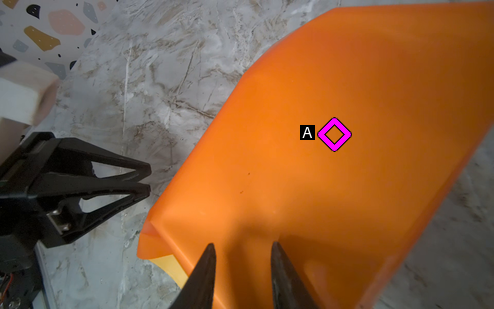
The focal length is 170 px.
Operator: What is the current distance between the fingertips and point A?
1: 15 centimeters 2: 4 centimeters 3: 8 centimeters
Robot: 3
